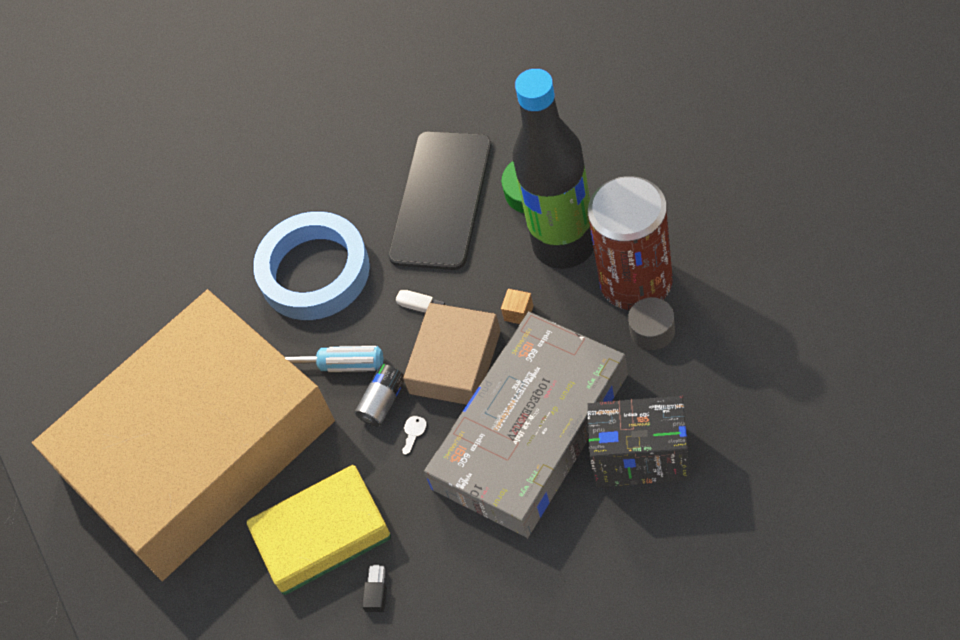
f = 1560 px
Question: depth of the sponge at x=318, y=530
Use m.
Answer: 1.31

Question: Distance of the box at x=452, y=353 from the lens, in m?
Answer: 1.38

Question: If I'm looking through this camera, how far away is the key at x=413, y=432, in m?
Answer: 1.37

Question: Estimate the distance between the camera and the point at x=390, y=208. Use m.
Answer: 1.50

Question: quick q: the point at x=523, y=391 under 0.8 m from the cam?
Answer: No.

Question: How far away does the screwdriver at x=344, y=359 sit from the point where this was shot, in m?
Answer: 1.40

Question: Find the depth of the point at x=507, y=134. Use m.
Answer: 1.53

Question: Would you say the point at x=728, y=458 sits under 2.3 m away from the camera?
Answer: Yes.

